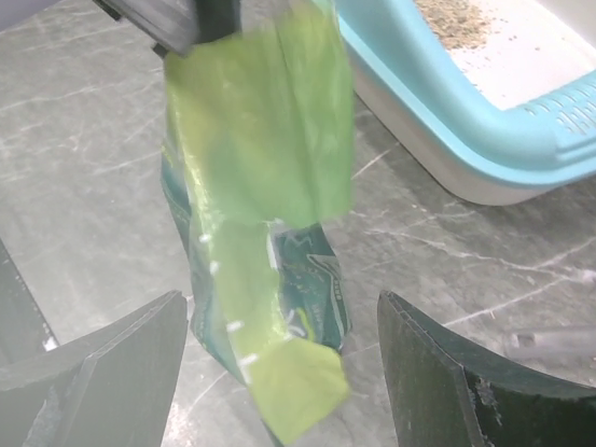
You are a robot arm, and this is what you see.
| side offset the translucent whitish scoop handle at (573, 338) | right 25.1 cm |
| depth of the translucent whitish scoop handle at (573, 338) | 37.2 cm |
